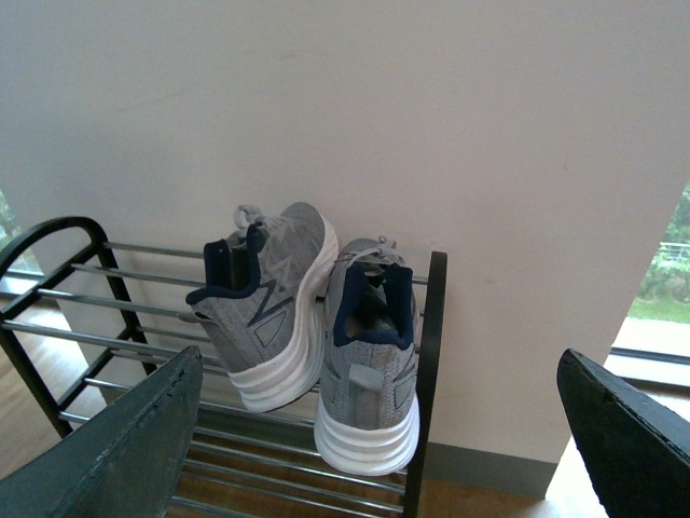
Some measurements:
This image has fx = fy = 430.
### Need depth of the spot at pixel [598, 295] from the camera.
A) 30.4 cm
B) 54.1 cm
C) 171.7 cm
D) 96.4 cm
B)

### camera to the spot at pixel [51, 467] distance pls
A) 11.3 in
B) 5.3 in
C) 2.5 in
C)

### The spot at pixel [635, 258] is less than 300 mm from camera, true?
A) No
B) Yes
A)

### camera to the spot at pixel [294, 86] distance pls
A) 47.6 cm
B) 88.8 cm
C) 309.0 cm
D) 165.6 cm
A)

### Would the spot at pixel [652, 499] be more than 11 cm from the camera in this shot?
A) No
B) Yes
A)

